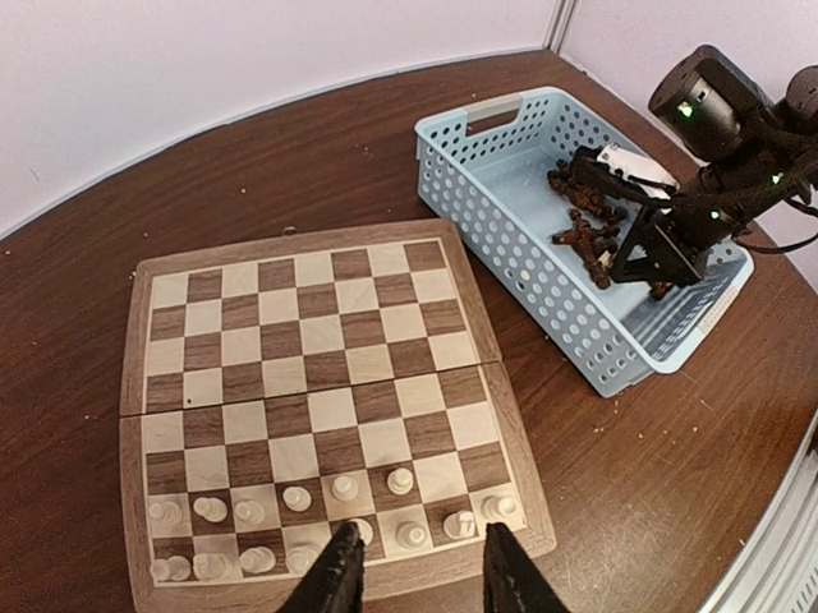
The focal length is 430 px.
Is the board at (304, 360) right of the gripper or left of it?
=> Should be left.
How far forward until the jaws are level with the board at (304, 360), in inches?
=> Approximately 8 inches.
